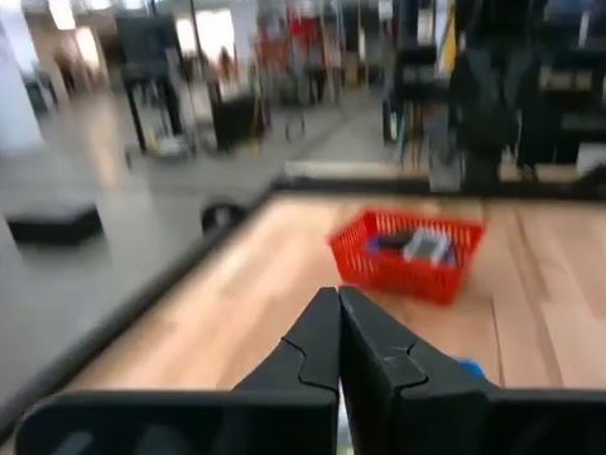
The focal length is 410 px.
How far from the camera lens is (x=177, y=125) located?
175.87 inches

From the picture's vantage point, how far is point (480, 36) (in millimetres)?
405

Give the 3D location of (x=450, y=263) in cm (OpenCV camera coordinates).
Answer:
(16.2, 4.0, 45.1)

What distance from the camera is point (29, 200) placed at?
3.589 metres

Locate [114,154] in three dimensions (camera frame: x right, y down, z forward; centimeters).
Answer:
(-218.8, -84.1, 470.6)

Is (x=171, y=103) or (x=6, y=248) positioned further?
(x=171, y=103)

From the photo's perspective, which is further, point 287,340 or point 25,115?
point 25,115

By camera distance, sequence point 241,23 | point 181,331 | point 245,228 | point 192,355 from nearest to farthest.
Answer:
point 192,355, point 181,331, point 245,228, point 241,23

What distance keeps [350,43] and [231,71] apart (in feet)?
4.932

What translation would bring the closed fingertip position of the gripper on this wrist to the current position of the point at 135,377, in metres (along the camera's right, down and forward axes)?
(-0.162, 0.116, 0.258)

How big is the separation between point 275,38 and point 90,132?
8.658ft

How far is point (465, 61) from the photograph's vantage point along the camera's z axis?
15.73 inches

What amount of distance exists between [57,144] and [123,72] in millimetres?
2033

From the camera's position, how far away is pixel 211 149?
181.23 inches

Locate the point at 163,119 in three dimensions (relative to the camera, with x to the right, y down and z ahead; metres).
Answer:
(-1.560, -1.206, 4.552)

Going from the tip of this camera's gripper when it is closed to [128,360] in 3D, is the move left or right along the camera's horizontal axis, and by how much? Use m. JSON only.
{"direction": "left", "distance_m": 0.178}

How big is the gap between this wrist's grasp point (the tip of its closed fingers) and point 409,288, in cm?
34.8

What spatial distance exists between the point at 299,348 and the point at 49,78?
242.68 inches

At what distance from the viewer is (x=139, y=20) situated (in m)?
3.733

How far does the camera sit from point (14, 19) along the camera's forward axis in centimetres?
468.2

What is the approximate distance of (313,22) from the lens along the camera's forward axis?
4918mm

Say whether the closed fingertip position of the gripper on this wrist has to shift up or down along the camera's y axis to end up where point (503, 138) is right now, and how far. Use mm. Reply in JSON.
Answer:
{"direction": "up", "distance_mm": 158}

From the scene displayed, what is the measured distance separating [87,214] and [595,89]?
2.903 m

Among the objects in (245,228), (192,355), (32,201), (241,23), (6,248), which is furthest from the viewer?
(241,23)

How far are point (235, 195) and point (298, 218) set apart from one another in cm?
266.0

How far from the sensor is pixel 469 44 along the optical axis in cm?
40.6
